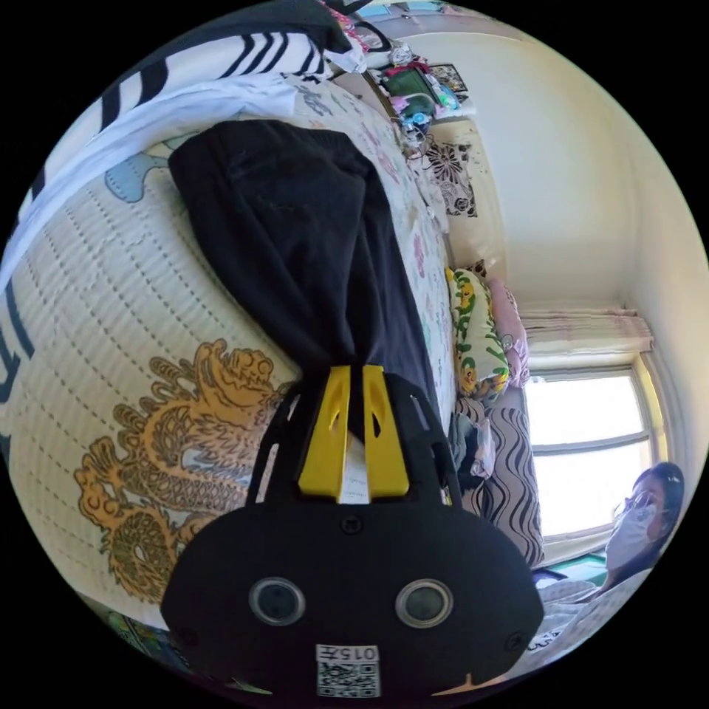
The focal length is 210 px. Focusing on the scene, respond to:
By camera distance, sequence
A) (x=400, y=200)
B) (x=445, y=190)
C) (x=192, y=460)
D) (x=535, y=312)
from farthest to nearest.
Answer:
(x=535, y=312) → (x=445, y=190) → (x=400, y=200) → (x=192, y=460)

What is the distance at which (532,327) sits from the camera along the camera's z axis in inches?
55.34

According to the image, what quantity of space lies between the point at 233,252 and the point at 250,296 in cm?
2.5

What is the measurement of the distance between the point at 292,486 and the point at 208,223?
0.391 ft

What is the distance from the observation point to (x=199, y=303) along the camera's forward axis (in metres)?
0.073

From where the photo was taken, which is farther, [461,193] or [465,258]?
[465,258]

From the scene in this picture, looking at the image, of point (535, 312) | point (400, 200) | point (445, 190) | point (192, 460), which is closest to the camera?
point (192, 460)

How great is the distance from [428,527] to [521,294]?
92.98 inches

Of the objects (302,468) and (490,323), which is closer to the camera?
(302,468)

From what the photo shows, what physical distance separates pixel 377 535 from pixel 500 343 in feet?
4.276

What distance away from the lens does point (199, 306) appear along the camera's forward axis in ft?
0.241

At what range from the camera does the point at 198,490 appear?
6.5 centimetres

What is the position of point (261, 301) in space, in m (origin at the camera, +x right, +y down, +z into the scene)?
(-0.051, -0.032, 0.099)

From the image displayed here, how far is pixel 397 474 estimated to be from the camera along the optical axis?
65mm

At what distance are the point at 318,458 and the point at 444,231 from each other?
143.8 cm

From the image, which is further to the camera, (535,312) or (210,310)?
(535,312)

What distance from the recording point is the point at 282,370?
117 mm

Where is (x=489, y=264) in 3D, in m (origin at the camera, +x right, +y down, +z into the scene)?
(1.146, -0.863, 1.495)

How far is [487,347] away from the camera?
1.008 meters

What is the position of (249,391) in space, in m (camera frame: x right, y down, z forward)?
(-0.055, 0.015, 0.096)

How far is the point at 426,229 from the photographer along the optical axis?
69.2 centimetres

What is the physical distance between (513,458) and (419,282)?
3.472 ft

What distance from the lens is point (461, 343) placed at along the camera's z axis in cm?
110.9
